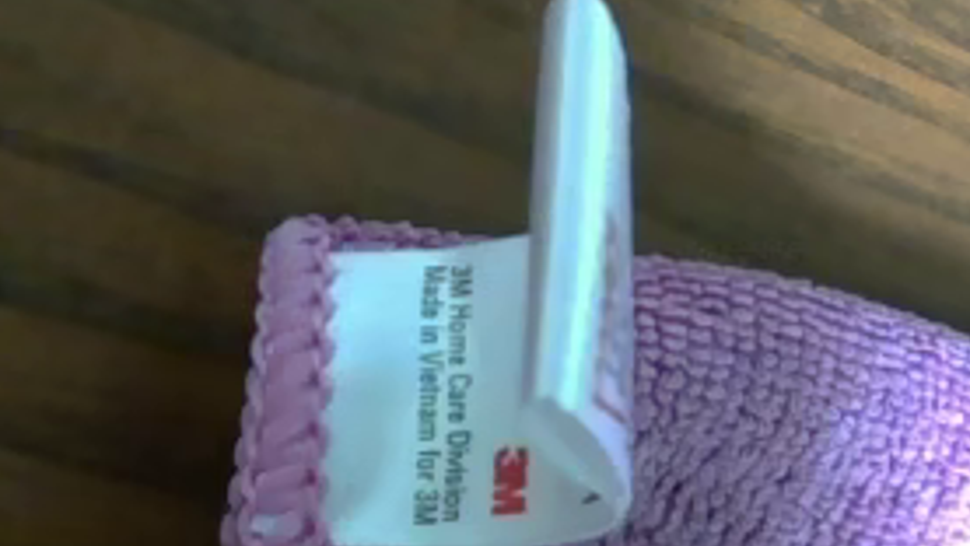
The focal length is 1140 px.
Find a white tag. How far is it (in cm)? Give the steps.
Pixel: (485, 330)
Edge pixels: (337, 269), (628, 269)
Size in the image = 628 - 337 = 291 px
Physical size: about 2.2 cm
Distance = focal length * physical size / size in the image = 1140 * 2.2 / 291 = 8.6 cm
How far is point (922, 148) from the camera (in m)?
0.13
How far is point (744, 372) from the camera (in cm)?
10.4
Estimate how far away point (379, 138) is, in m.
0.09
